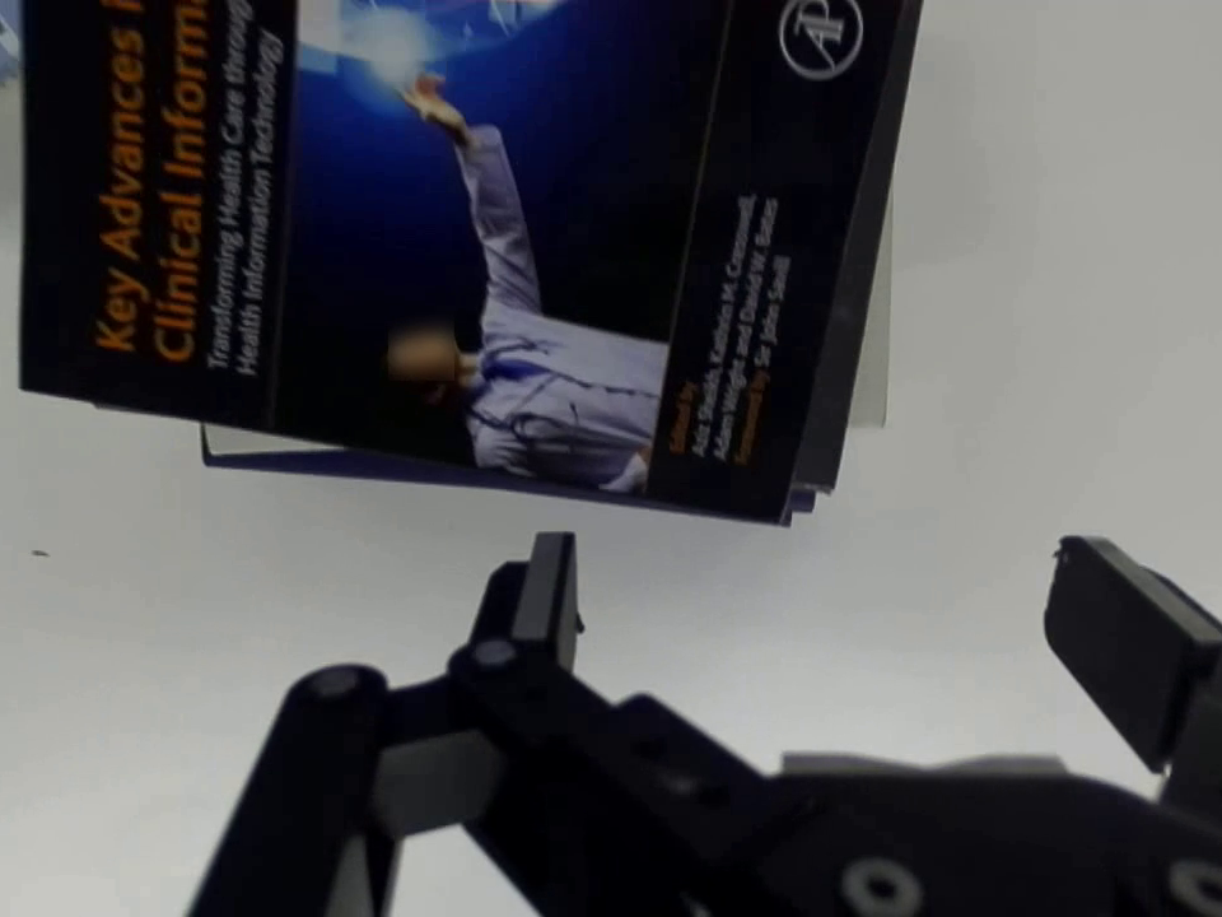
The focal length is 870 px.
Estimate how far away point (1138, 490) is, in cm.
36.9
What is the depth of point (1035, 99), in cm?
33.2
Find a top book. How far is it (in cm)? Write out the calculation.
Pixel: (442, 231)
Opposite edges: (26, 253), (875, 260)
Apparent size = sqrt((875 - 26)^2 + (260 - 253)^2) = 849 px
Real size: about 23.2 cm
Distance from the camera = focal length * real size / apparent size = 870 * 23.2 / 849 = 23.8 cm
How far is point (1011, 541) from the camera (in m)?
0.38
